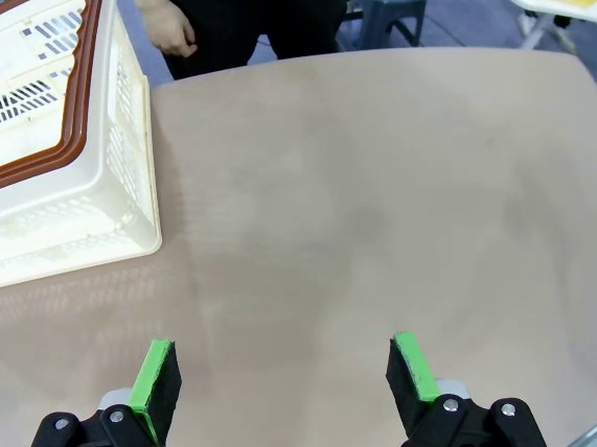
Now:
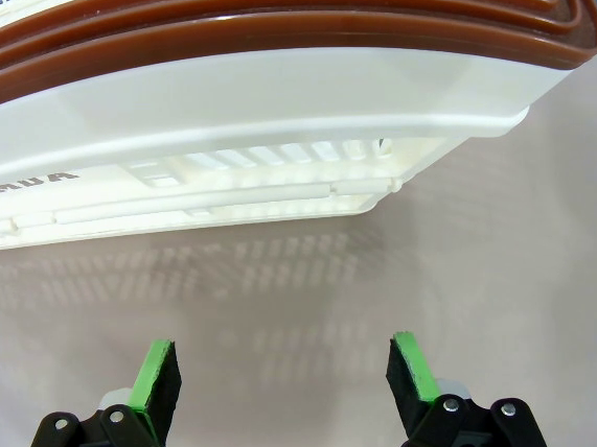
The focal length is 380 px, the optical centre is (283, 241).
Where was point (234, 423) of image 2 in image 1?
[89, 390]
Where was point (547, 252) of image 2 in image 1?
[306, 259]
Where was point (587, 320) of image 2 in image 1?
[364, 309]
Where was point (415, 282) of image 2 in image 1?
[191, 292]
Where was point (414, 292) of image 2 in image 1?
[191, 299]
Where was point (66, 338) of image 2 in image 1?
[2, 344]
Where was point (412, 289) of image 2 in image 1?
[189, 297]
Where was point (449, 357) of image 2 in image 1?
[222, 343]
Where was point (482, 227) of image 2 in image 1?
[241, 249]
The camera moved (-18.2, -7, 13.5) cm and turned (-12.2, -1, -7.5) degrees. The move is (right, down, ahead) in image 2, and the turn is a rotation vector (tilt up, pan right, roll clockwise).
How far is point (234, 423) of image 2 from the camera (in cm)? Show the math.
In image 1: (89, 390)
Lens distortion: too large to triangulate
Estimated depth: about 23.9 cm
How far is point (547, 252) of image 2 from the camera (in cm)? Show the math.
In image 1: (306, 259)
Lens distortion: too large to triangulate
Estimated depth: about 25.8 cm
